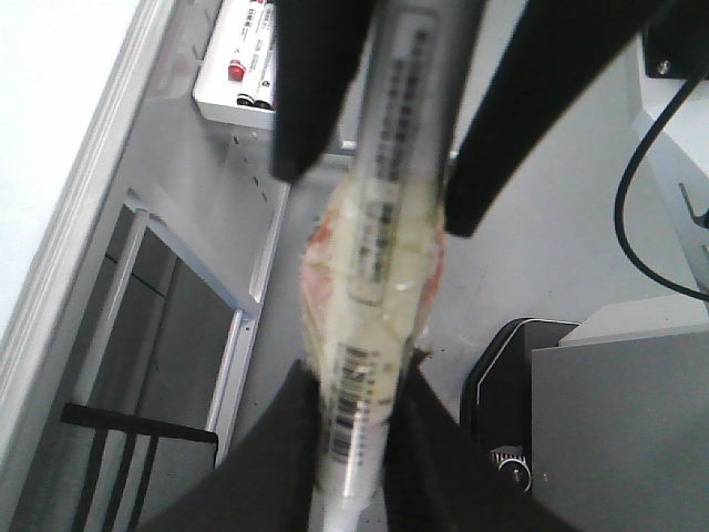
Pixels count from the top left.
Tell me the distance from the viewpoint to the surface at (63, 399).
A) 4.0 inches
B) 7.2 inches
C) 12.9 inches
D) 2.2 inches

C

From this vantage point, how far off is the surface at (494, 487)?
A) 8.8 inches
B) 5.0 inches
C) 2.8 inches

C

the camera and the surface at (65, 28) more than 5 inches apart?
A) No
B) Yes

B

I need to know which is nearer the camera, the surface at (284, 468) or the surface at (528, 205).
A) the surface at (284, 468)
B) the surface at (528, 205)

A

